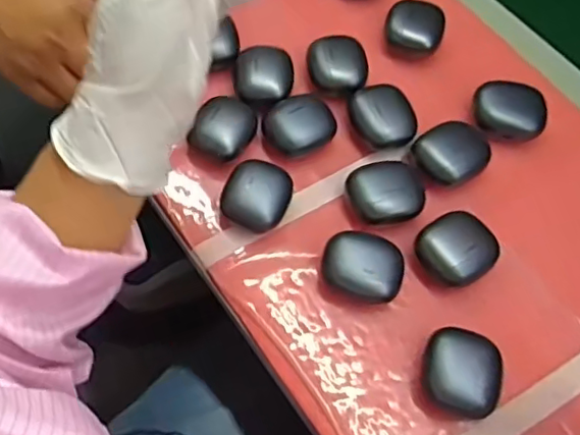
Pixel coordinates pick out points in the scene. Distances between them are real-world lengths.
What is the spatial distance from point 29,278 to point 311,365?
0.223 m

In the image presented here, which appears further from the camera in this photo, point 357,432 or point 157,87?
point 357,432

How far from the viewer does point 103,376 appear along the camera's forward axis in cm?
104.1

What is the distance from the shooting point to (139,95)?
0.879ft

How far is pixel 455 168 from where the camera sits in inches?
19.68

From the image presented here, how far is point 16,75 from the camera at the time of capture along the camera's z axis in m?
0.406

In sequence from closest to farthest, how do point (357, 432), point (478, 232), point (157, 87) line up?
point (157, 87) < point (357, 432) < point (478, 232)

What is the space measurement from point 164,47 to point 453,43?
0.380 metres

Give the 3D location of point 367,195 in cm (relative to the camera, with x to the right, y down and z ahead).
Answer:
(5.8, -1.8, 48.2)

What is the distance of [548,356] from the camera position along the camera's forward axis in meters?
0.470

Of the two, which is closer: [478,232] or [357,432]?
[357,432]

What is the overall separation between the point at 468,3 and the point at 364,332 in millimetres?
348

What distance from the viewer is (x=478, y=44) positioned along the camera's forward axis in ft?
1.908

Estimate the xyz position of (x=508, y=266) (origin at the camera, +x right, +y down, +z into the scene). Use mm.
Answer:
(160, 36, 487)

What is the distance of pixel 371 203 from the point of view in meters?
0.477

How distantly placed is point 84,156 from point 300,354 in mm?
233

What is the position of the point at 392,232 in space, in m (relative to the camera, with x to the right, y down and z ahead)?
(0.076, 0.011, 0.482)

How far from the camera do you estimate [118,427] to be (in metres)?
0.541

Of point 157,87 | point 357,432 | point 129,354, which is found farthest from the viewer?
point 129,354

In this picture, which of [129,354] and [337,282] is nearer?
[337,282]

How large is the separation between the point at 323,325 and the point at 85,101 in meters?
0.253

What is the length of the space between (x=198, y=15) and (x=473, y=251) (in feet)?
0.905

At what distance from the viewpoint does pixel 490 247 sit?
47.6cm
